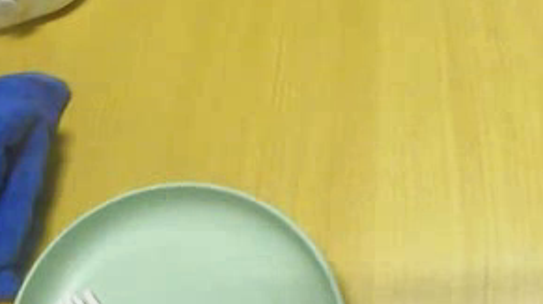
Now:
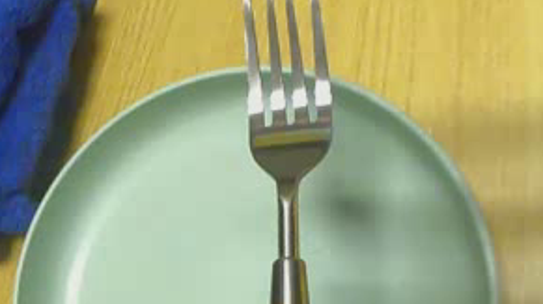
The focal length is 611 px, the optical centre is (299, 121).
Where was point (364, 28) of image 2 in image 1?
[262, 154]
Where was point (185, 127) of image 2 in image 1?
[134, 225]
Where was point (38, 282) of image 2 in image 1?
out of view
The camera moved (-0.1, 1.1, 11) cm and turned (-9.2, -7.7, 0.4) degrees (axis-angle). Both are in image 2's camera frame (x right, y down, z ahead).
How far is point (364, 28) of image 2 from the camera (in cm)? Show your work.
Same point in image 1: (262, 154)
Lens distortion: too large to triangulate
Depth ~ 28.3 cm
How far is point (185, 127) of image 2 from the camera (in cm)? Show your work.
Same point in image 1: (134, 225)
Lens distortion: too large to triangulate
Depth ~ 27.0 cm
